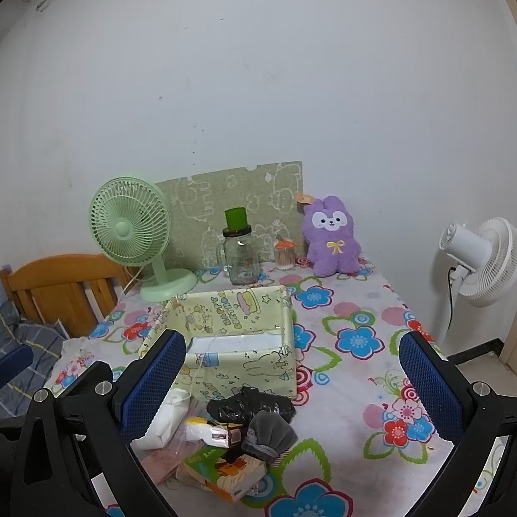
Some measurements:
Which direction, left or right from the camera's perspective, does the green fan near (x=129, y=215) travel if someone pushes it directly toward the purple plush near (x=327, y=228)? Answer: right
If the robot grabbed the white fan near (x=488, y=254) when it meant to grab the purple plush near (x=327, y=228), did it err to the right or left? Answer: right
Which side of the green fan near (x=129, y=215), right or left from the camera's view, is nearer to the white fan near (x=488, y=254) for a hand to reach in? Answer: right
